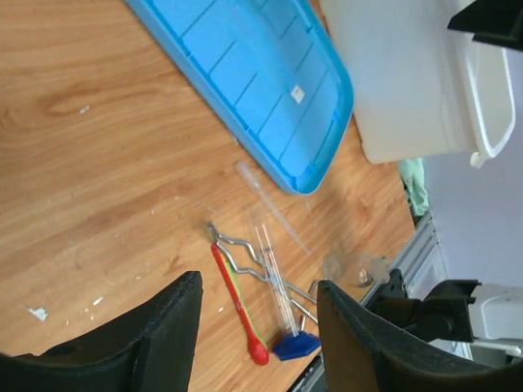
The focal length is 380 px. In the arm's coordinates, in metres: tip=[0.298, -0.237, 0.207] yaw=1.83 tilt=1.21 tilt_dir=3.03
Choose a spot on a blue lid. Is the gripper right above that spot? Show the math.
Blue lid: at (261, 58)
Going straight down, the gripper lands at: (83, 290)
Error right in the picture ≈ 0.166 m
Error up in the picture ≈ 0.276 m
Picture right, in the arm's axes = (cos(yaw), sin(yaw)) = (cos(1.83), sin(1.83)) = (-0.256, 0.967)
Picture up, in the arm's axes = (-sin(yaw), cos(yaw)) = (-0.967, -0.256)
Move = error right · picture right + error up · picture up = 0.166 · (-0.256, 0.967) + 0.276 · (-0.967, -0.256) = (-0.309, 0.090) m
Goal = tip + move = (0.298, -0.237) + (-0.309, 0.090) = (-0.011, -0.147) m
Length of the move = √((-0.309)² + 0.090²) = 0.322 m
Lined up (within 0.02 m)? 0.322 ≥ 0.02, so no
